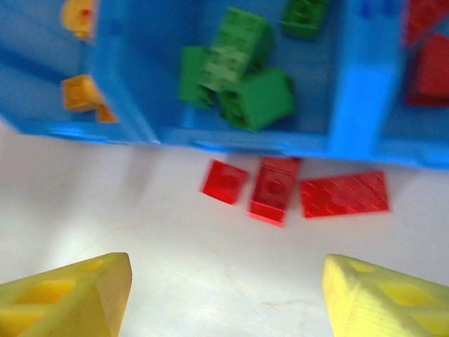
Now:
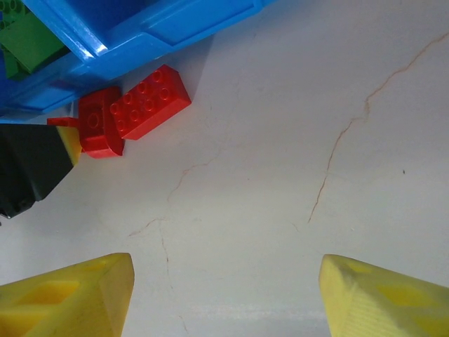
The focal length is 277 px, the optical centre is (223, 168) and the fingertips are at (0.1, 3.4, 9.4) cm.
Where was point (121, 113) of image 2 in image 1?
[314, 196]
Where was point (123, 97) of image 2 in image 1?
[321, 181]
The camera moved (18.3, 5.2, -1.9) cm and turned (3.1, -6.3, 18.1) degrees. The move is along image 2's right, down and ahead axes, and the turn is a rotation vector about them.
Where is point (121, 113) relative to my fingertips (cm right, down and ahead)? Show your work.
In image 1: (314, 196)
Lens distortion: small
Corrected for the turn = (314, 196) rotated by (-3.1, 6.3, -18.1) degrees = (356, 176)
Disparity in x = 356 - 121 = 235 px
Pixels from centre = 356 - 223 = 133 px
Depth = (focal length · move right - pixels from centre · move ahead) / disparity = (277 · 18.3 - 133 · (-1.9)) / 235 = (5069.1 - (-252.7)) / 235 = 5321.8 / 235 = 22.6 cm
Right of the camera = (x - centre x) · depth / focal length = (121 - 223) · 22.6 / 277 = -8.3 cm
Down from the camera = (y - centre y) · depth / focal length = (113 - 168) · 22.6 / 277 = -4.5 cm
Offset = (right, down, depth) - fingertips = (-8.3, -4.5, 22.6) - (0.1, 3.4, 9.4) = (-8.4, -7.9, 13.2) cm
Would the fingertips close on that exact spot? no
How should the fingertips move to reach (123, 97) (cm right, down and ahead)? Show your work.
In image 1: (321, 181)
Lens distortion: small
Corrected for the turn = (321, 181) rotated by (-3.1, 6.3, -18.1) degrees = (358, 159)
Disparity in x = 358 - 123 = 235 px
Pixels from centre = 358 - 223 = 135 px
Depth = (focal length · move right - pixels from centre · move ahead) / disparity = (277 · 18.3 - 135 · (-1.9)) / 235 = (5069.1 - (-256.5)) / 235 = 5325.6 / 235 = 22.7 cm
Right of the camera = (x - centre x) · depth / focal length = (123 - 223) · 22.7 / 277 = -8.2 cm
Down from the camera = (y - centre y) · depth / focal length = (97 - 168) · 22.7 / 277 = -5.8 cm
Offset = (right, down, depth) - fingertips = (-8.2, -5.8, 22.7) - (0.1, 3.4, 9.4) = (-8.3, -9.2, 13.3) cm
Would the fingertips close on that exact spot? no
